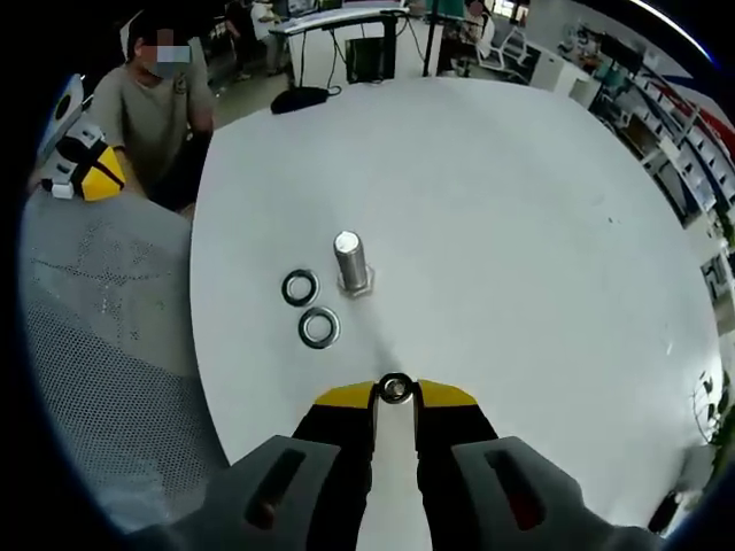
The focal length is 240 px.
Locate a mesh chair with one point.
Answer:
[103, 344]

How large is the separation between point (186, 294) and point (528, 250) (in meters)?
0.392

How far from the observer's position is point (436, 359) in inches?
7.34

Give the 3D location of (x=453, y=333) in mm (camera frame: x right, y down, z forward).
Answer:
(56, 49, 196)

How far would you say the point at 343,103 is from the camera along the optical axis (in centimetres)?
35.3

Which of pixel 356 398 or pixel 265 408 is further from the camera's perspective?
pixel 265 408

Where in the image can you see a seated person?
(155, 109)

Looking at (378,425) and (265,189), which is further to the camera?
(265,189)

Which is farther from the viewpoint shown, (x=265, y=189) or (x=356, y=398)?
(x=265, y=189)

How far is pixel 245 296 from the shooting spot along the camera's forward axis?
20.4 centimetres

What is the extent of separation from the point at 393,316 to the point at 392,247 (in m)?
0.066

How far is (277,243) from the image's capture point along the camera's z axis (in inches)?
8.98

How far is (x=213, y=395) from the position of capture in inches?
6.38

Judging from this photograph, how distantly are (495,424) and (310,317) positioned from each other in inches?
7.25

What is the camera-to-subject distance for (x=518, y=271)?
0.727 feet

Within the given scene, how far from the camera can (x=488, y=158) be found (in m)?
0.295

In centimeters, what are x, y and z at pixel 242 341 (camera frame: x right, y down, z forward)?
(-13.1, 6.1, 18.6)

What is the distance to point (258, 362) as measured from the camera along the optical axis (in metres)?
0.180

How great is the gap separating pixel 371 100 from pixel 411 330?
0.402 meters
